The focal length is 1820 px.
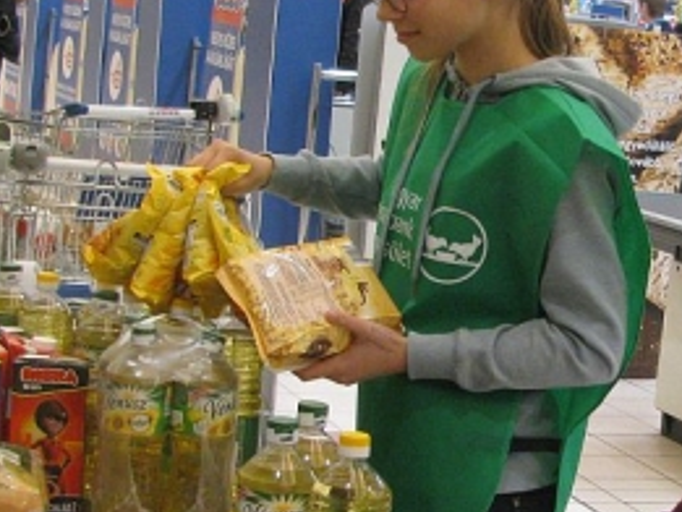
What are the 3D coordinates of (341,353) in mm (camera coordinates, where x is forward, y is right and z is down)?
(2259, 0, 121)

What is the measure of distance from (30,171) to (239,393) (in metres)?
1.14

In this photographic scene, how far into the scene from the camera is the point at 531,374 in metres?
2.24

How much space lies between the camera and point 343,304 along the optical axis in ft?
7.59

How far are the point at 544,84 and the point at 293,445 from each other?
569mm

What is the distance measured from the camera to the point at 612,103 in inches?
93.7

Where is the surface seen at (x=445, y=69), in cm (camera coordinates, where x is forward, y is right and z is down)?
(249, 14, -25)

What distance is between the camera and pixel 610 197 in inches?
90.7

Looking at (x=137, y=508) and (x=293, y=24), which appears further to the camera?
(x=293, y=24)

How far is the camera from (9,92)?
1380 centimetres

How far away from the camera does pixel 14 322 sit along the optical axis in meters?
3.06

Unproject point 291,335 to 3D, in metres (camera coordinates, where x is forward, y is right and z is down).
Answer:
(2.22, -0.06, 0.10)

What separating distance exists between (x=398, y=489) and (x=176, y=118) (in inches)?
92.5

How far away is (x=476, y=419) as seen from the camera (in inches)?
90.2

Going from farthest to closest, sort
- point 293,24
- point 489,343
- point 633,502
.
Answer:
point 293,24
point 633,502
point 489,343

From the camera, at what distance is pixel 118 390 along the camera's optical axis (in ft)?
7.83

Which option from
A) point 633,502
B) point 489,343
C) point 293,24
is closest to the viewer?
point 489,343

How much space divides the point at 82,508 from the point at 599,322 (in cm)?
75

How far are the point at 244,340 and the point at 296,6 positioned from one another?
593cm

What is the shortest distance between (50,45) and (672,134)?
6175 mm

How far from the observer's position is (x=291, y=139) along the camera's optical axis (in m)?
8.64

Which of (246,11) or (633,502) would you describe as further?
(246,11)

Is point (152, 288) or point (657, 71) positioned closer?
point (152, 288)
